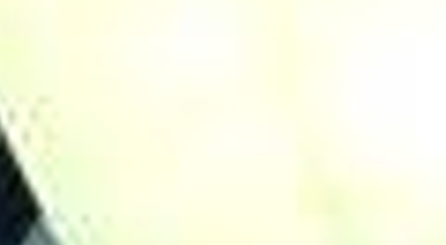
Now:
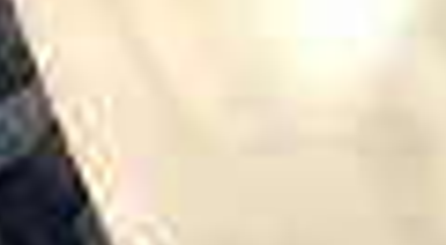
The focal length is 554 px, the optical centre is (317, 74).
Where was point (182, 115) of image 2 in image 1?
out of view
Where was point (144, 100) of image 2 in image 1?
out of view
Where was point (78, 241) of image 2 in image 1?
out of view
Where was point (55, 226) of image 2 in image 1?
out of view
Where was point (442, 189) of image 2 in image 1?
out of view
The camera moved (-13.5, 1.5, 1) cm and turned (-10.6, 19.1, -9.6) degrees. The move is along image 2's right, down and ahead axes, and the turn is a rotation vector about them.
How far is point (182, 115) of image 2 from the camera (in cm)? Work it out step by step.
Same point in image 1: out of view, so can't triangulate
Depth by eye ≈ 23.1 cm
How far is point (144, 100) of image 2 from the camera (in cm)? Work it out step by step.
Same point in image 1: out of view, so can't triangulate
Depth by eye ≈ 23.4 cm
